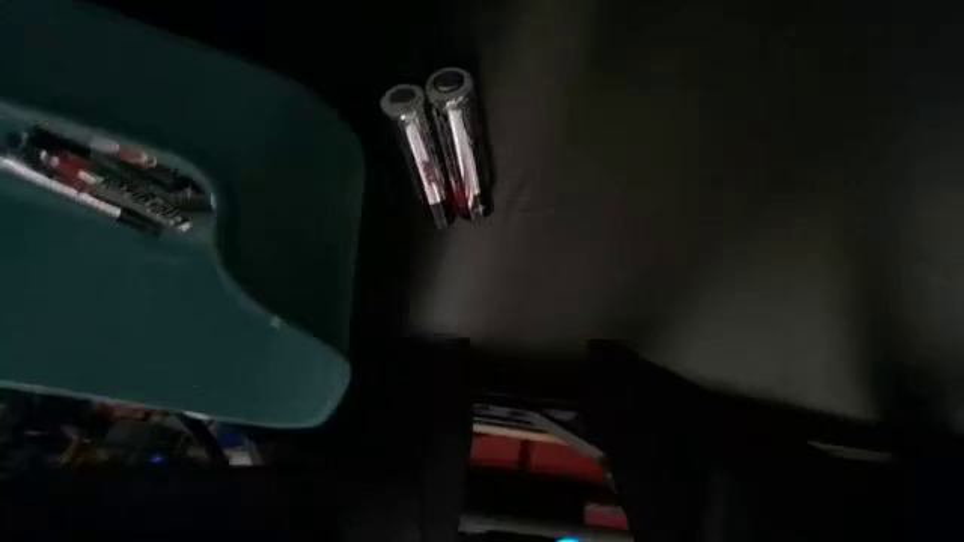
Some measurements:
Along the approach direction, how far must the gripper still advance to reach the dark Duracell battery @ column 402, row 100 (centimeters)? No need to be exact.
2 cm.
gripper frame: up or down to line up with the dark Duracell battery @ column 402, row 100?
Move up.
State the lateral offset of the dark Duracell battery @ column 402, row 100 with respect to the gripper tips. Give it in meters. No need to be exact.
My estimate is 0.03 m to the left.
